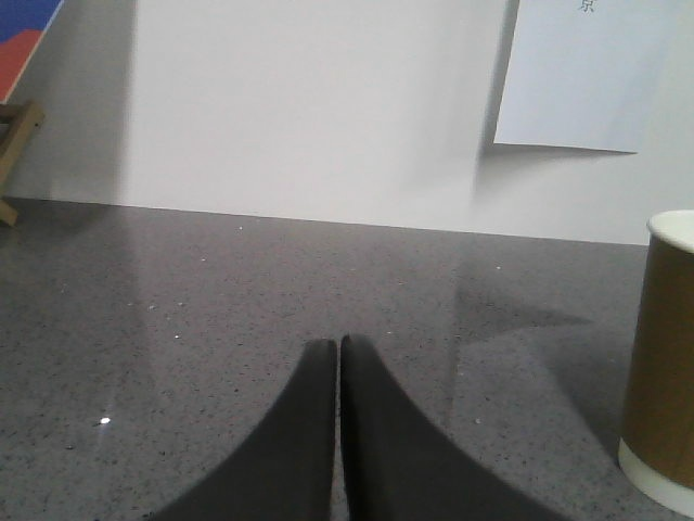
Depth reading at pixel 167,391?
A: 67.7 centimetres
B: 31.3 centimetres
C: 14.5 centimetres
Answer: B
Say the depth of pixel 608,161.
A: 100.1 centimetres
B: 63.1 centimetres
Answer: B
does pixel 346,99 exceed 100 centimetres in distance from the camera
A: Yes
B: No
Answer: B
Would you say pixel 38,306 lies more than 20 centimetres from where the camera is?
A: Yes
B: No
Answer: A
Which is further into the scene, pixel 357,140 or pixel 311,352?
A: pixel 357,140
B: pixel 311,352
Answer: A
